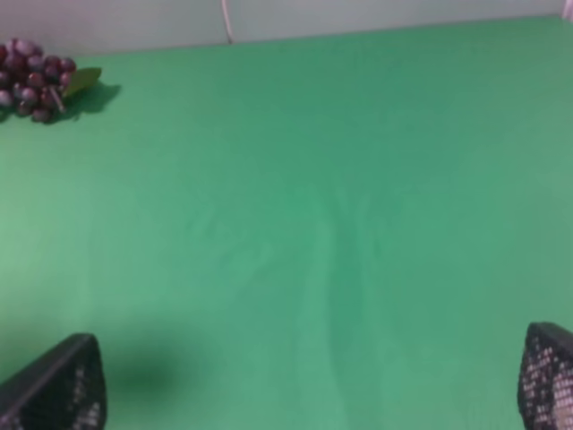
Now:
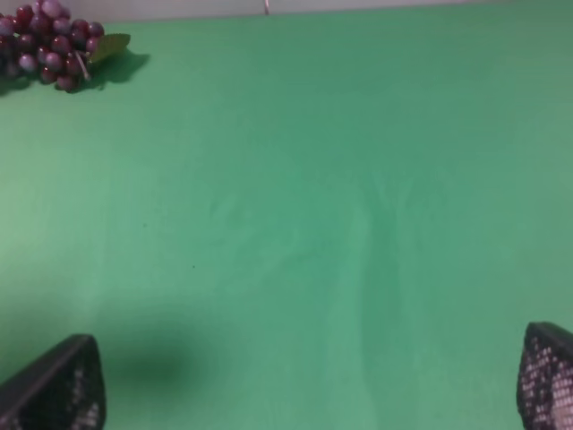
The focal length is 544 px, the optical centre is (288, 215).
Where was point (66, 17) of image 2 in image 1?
[39, 54]
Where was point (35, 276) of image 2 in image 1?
[24, 298]
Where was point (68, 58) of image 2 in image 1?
[43, 92]
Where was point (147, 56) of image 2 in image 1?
[118, 87]
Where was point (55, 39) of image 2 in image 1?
[30, 75]
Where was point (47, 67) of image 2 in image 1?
[23, 101]
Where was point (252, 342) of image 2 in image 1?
[231, 345]
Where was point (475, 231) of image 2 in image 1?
[426, 233]
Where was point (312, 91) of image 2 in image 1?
[275, 113]
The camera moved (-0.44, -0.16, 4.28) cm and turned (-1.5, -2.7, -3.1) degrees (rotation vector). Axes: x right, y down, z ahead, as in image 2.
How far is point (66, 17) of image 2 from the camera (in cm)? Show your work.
Same point in image 1: (39, 54)
Lens distortion: small
With the camera's turn undone = (39, 54) rotated by (1.5, 2.7, 3.1) degrees = (77, 29)
Shift in y = 29 - 17 = 12 px
Pixels from centre = 29 - 215 = -186 px
Depth = (focal length × move down - pixels from centre × move ahead) / shift = (544 × (-0.16) - (-186) × 4.28) / 12 = (-87.04 - (-796.08)) / 12 = 709.04 / 12 = 59.1 cm
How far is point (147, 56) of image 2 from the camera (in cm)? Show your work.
Same point in image 1: (118, 87)
Lens distortion: small
With the camera's turn undone = (118, 87) rotated by (1.5, 2.7, 3.1) degrees = (152, 65)
Shift in y = 65 - 56 = 9 px, too small to triangulate
Depth ≈ 62.2 cm
